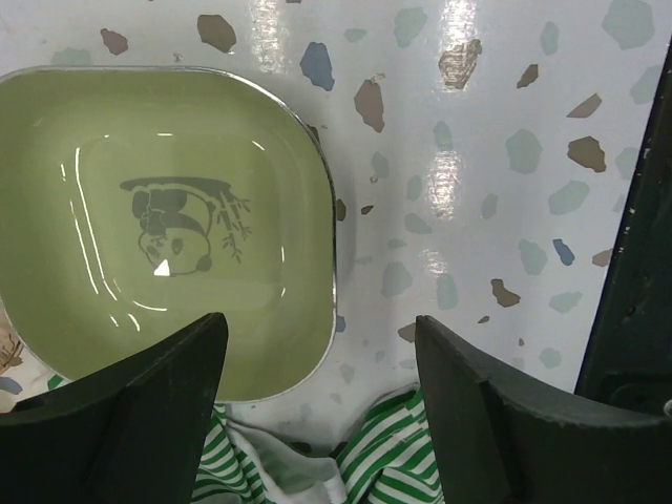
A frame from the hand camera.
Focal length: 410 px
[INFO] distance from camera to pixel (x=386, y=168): 0.181 m.
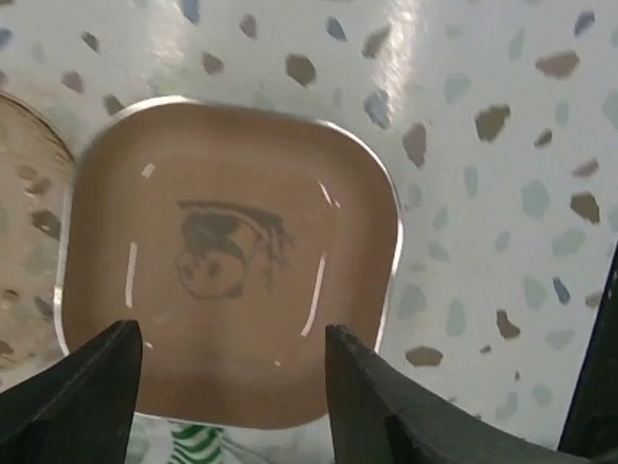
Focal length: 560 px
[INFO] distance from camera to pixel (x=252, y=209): 0.269 m.
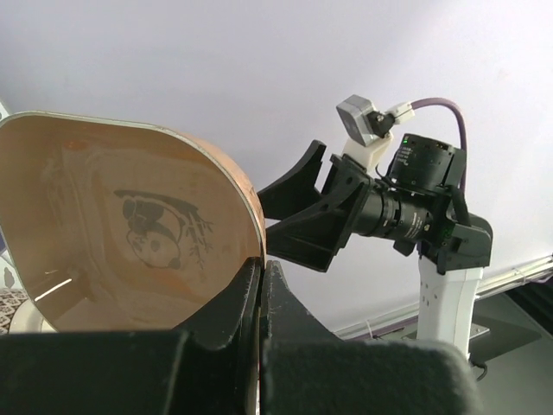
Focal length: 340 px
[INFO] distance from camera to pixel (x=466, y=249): 0.378 m.
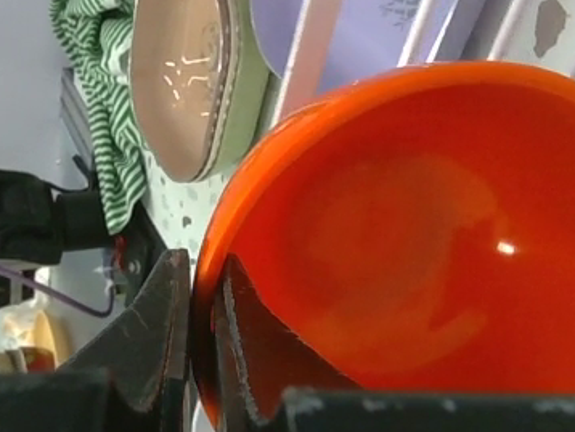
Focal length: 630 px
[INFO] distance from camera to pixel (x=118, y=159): 0.624 m.
